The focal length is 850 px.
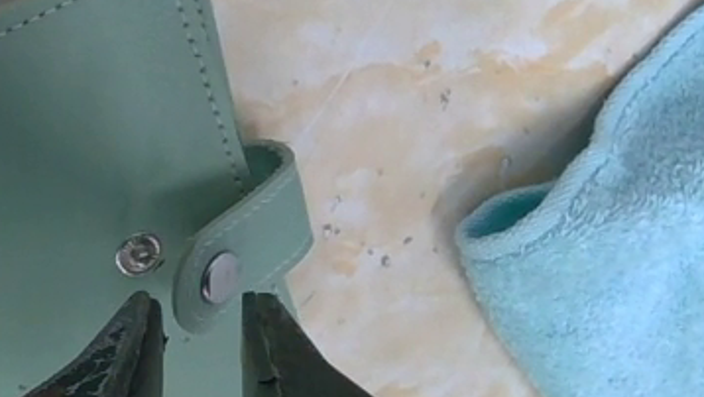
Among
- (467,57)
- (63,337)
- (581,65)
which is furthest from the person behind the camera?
(581,65)

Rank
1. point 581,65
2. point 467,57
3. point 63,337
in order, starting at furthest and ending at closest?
1. point 581,65
2. point 467,57
3. point 63,337

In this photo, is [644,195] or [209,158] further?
[644,195]

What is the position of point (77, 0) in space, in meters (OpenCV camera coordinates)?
(-0.045, -0.032, 0.134)

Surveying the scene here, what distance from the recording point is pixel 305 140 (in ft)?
0.62

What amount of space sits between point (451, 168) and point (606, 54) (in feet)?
0.17

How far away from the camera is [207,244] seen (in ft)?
0.51

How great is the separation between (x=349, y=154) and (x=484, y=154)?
4.1 centimetres

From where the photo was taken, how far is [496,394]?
0.862ft

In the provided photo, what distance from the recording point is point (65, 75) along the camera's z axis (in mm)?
137

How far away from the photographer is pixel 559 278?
21.8 cm

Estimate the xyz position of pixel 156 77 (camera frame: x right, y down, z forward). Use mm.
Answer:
(-35, -21, 147)

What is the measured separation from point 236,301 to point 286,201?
0.081ft

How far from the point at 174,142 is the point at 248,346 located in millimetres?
49

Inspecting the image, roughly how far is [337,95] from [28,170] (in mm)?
74

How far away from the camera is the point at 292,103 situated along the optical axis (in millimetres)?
183

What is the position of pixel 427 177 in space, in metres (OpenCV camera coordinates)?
(0.018, -0.005, 0.213)

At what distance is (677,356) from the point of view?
27.8 cm

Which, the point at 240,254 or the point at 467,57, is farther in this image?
the point at 467,57

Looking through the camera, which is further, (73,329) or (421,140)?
(421,140)

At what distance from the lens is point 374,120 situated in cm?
19.7

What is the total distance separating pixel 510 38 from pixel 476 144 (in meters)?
0.03

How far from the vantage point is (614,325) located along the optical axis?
25.0cm
